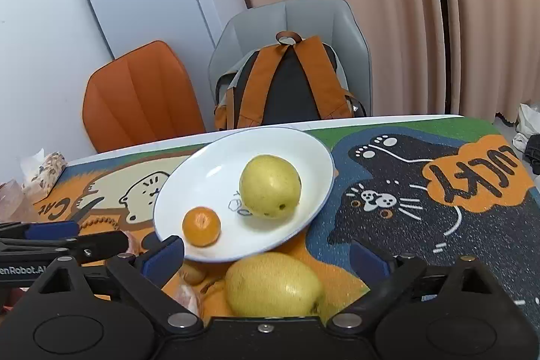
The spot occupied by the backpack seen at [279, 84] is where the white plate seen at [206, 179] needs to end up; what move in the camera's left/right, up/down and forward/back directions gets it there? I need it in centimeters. right: 11.3, up: 22.5, forward: 29.9
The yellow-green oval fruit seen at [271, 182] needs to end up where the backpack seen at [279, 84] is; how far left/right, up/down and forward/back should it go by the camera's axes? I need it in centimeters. right: 2.9, up: 22.5, forward: 40.7
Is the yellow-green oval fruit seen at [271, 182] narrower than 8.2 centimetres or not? Yes
